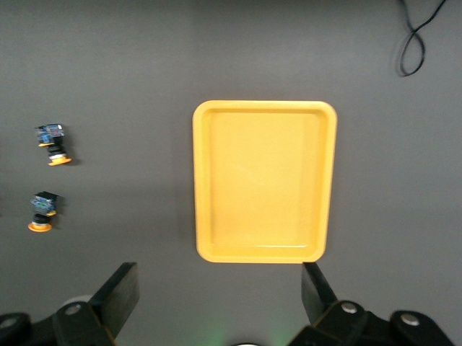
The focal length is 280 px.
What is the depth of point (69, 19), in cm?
50.5
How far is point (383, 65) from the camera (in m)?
0.510
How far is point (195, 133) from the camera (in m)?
0.522
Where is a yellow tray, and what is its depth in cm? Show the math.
Pixel: (263, 153)
Edge pixels: (264, 101), (264, 262)
Span in pixels = 262 - 101 = 161 px
Actual span ≈ 33.0 cm
Distance = focal length × actual span / span in pixels = 280 × 33.0 / 161 = 57.4 cm
